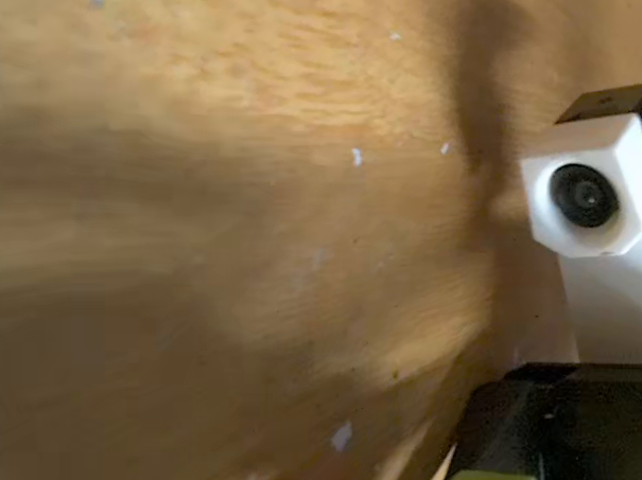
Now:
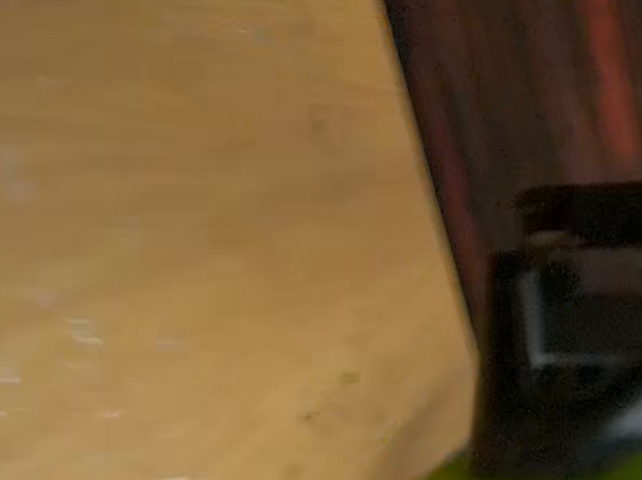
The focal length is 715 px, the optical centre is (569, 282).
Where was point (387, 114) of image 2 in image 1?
out of view
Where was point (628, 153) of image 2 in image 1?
out of view
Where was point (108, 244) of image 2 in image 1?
hidden
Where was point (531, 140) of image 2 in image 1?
out of view
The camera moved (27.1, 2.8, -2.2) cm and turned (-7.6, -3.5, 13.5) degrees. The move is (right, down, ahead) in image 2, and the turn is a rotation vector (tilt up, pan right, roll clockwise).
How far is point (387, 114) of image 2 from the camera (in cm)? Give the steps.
Match in image 1: out of view, so can't triangulate
Depth by eye ≈ 67.5 cm
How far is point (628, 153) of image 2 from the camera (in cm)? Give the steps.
Match in image 1: out of view, so can't triangulate
Depth by eye ≈ 70.2 cm
